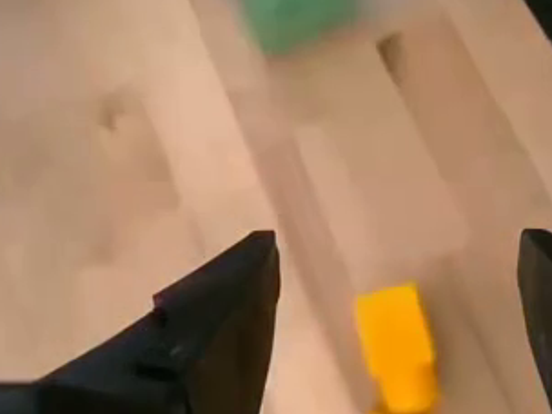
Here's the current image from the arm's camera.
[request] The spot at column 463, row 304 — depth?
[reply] 298 mm.
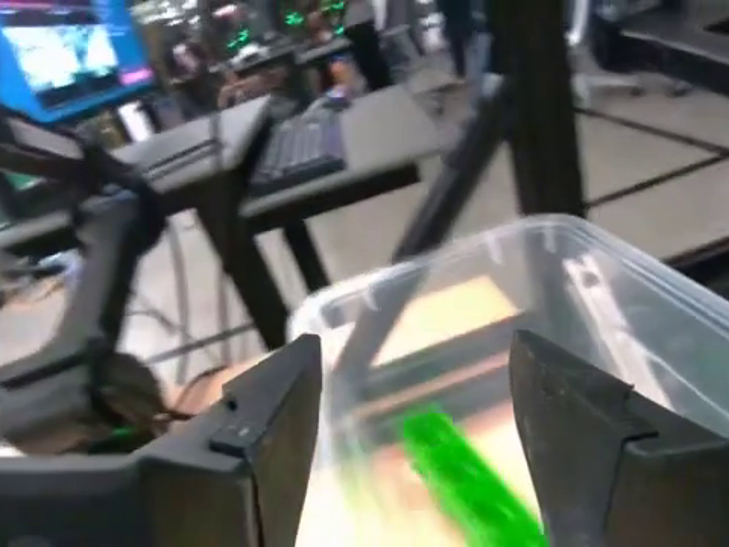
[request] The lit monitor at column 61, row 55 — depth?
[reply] 894 mm.
